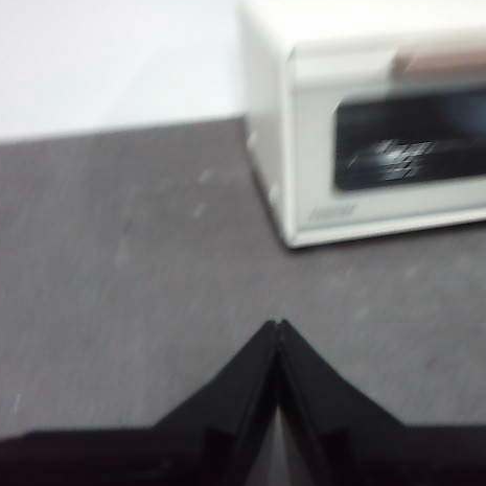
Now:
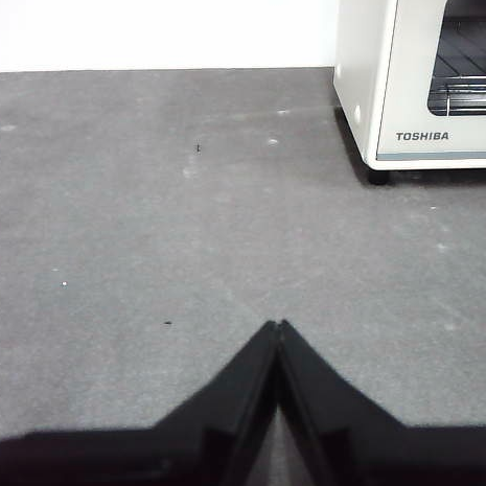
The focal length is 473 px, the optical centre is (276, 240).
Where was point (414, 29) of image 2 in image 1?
[313, 129]
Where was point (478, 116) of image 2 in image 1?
[377, 190]
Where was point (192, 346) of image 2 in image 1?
hidden
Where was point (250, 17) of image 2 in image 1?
[162, 81]
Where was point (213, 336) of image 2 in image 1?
hidden
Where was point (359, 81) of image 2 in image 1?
[271, 160]
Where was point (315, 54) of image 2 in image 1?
[229, 110]
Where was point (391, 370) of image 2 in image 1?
hidden
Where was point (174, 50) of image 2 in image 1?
[89, 117]
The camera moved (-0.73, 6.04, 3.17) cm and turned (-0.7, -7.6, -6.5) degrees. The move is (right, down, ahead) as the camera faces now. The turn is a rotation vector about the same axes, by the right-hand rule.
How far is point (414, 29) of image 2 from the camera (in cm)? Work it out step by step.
In image 1: (313, 129)
Lens distortion: small
Without the rotation = (313, 129) rotated by (0.7, 7.6, 6.5) degrees = (390, 129)
Parallax in y = 129 - 29 = 100 px
Pixels from centre = 129 - 240 = -111 px
Depth = (focal length × move down - pixels from centre × move ahead) / parallax = (473 × 6.04 - (-111) × 3.17) / 100 = (2856.92 - (-351.87)) / 100 = 3208.79 / 100 = 32.1 cm
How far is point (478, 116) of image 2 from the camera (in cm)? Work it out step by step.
In image 1: (377, 190)
Lens distortion: small
Without the rotation = (377, 190) rotated by (0.7, 7.6, 6.5) degrees = (451, 198)
Parallax in y = 198 - 116 = 82 px
Pixels from centre = 198 - 240 = -42 px
Depth = (focal length × move down - pixels from centre × move ahead) / parallax = (473 × 6.04 - (-42) × 3.17) / 82 = (2856.92 - (-133.14)) / 82 = 2990.06 / 82 = 36.5 cm
